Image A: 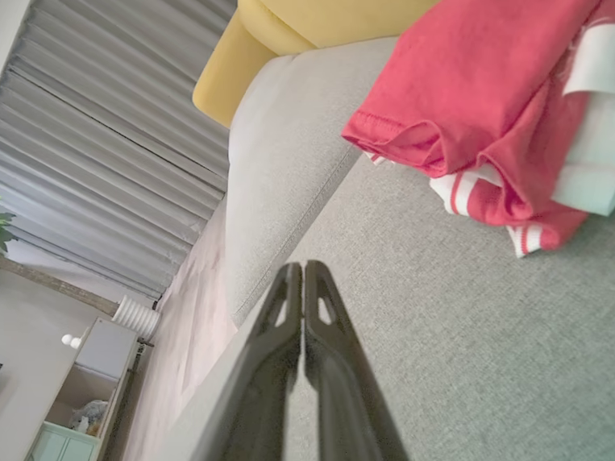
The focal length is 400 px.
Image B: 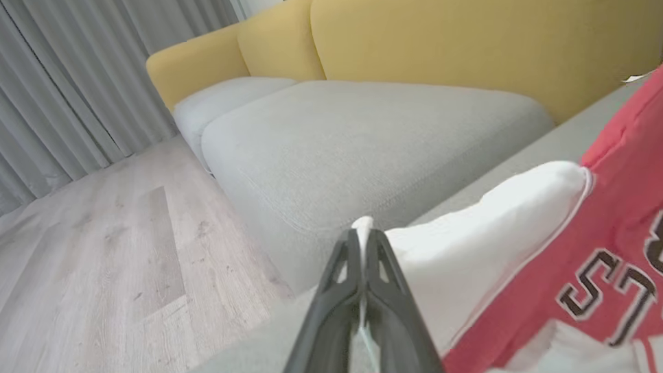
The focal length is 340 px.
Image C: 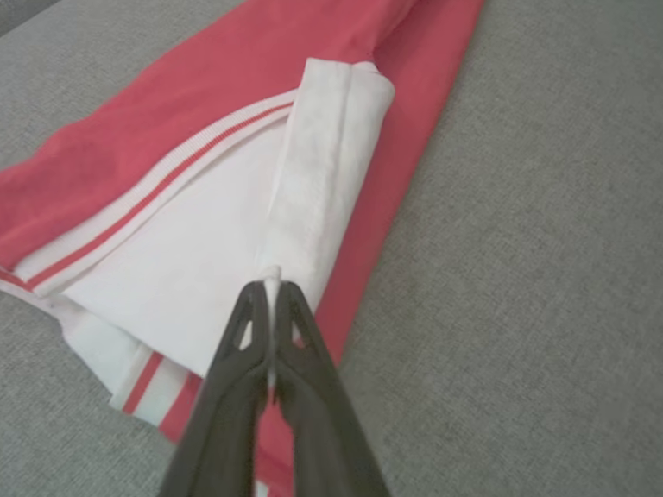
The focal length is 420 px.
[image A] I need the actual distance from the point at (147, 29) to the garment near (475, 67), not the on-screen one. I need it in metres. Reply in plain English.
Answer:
About 3.64 metres apart.
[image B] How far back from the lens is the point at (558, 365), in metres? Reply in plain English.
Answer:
Roughly 0.17 metres.
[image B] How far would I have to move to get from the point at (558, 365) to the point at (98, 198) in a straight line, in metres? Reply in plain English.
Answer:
About 2.62 metres, straight-line.
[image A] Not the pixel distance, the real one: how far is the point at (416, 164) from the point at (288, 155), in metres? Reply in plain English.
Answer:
0.53 metres
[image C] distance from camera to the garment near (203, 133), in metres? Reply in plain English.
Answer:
Around 0.17 metres.
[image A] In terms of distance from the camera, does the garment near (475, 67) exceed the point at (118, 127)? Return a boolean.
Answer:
false
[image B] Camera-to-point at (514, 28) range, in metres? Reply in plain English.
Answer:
About 0.66 metres from the camera.
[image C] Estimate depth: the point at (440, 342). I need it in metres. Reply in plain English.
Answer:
It's roughly 0.16 metres from the lens.
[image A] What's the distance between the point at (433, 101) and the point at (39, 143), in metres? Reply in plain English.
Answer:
Around 3.96 metres.
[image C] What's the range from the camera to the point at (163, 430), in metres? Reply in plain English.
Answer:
I'd say 0.13 metres.
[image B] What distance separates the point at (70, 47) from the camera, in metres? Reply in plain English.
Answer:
2.76 metres.
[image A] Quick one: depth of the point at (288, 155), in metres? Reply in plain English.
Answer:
0.71 metres or so.
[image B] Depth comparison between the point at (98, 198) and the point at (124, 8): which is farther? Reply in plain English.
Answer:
The point at (124, 8) lies farther out.
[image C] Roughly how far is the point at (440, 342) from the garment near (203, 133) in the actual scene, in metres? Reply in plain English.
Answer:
Around 0.12 metres, point to point.
